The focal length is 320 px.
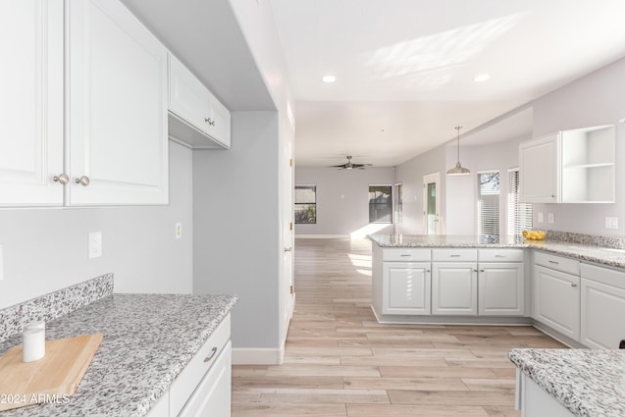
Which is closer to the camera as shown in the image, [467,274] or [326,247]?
[467,274]

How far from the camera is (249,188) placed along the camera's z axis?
260cm

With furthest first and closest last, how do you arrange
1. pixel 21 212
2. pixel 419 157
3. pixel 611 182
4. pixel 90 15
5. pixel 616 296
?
1. pixel 419 157
2. pixel 611 182
3. pixel 616 296
4. pixel 21 212
5. pixel 90 15

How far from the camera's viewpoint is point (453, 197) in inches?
271

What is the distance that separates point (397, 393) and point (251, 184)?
1868 millimetres

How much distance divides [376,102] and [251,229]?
2555 millimetres

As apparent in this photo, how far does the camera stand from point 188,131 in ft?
6.29

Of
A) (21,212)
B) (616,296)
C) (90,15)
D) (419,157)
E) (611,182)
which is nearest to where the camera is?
(90,15)

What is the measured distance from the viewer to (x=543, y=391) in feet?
2.78

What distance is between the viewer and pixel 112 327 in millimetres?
1184

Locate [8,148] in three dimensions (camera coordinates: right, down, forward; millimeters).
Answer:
(-661, -130, 699)

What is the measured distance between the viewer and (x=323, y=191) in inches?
457

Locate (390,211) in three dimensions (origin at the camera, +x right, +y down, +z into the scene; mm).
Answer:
(2882, 106, 11760)

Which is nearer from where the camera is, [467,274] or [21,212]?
[21,212]

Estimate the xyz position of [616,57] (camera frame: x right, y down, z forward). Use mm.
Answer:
(2771, -1377, 2917)

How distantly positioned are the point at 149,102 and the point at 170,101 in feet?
0.60

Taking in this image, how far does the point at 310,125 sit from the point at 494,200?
162 inches

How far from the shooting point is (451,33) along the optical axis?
98.9 inches

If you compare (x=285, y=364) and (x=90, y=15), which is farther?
(x=285, y=364)

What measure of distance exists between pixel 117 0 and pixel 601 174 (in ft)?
13.3

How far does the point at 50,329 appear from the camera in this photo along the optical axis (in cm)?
115

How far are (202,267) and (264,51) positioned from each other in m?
1.70

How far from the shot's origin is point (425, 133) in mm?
6109
